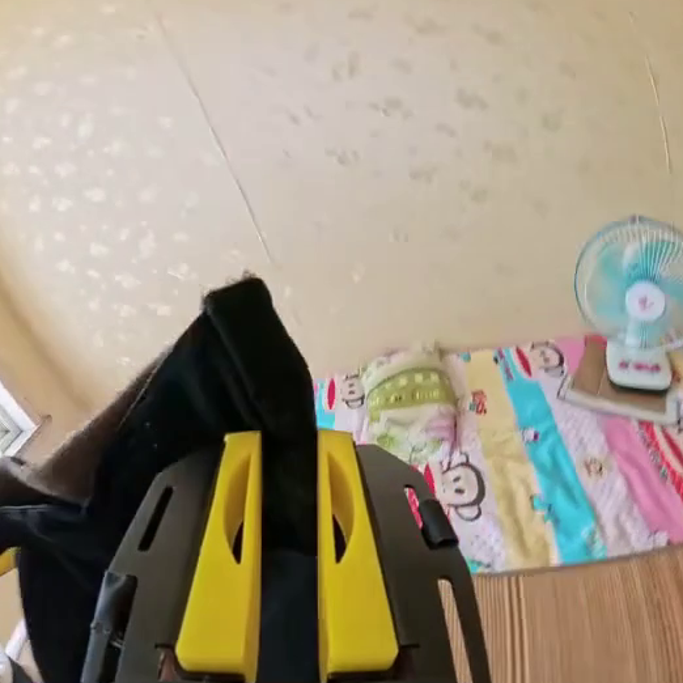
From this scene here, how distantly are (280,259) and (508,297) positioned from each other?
0.766 metres

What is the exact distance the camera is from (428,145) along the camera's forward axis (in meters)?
1.042

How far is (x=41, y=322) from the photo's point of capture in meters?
1.450

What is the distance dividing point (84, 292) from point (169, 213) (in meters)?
0.569

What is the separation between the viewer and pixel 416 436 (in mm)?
973

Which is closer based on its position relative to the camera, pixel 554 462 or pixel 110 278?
pixel 554 462

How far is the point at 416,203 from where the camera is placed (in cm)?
112.4

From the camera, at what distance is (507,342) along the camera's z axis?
1.271 metres

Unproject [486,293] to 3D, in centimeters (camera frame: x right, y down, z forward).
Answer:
(48.0, -17.4, 121.2)

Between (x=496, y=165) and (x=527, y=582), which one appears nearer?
(x=527, y=582)

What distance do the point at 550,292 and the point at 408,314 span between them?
49.5 centimetres

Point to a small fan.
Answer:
(640, 293)

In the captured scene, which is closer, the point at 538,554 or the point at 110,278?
the point at 538,554

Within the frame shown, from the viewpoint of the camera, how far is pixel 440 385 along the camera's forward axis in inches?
43.35

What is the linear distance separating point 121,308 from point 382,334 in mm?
1069

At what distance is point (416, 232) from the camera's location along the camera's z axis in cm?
116.2

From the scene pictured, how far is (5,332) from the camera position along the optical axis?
1367 mm

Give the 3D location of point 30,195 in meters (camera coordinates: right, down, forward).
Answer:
(-1.250, -0.728, 1.185)
